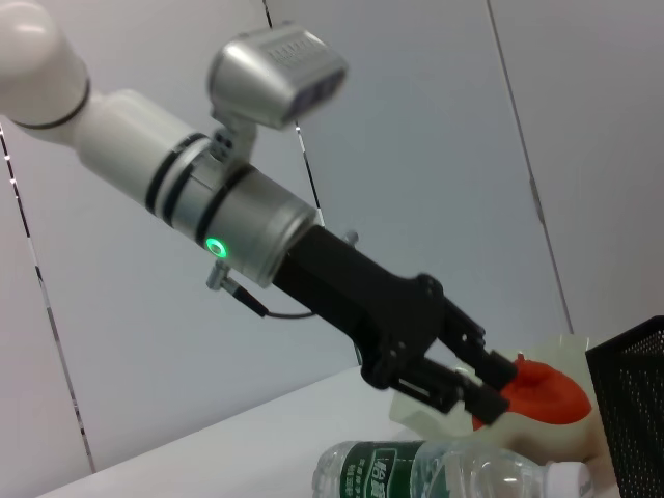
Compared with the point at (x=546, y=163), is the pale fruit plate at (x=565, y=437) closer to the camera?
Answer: Yes.
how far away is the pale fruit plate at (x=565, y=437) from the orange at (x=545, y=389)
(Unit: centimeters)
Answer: Roughly 4.5 centimeters.
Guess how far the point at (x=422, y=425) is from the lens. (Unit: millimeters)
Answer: Roughly 477 millimeters.
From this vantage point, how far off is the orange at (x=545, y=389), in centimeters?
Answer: Roughly 46.7 centimeters.
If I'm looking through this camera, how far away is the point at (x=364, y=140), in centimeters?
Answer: Roughly 85.1 centimeters.
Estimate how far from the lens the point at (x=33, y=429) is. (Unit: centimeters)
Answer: Roughly 77.3 centimeters.
